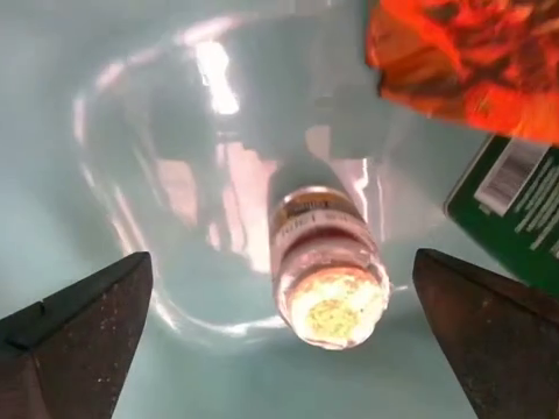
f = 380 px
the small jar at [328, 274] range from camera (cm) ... 11.8
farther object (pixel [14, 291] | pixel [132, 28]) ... pixel [14, 291]
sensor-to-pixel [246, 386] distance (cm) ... 18.8
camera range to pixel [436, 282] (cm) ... 10.0
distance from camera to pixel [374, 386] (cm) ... 17.4
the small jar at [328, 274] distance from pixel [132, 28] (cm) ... 11.3
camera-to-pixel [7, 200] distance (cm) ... 16.3
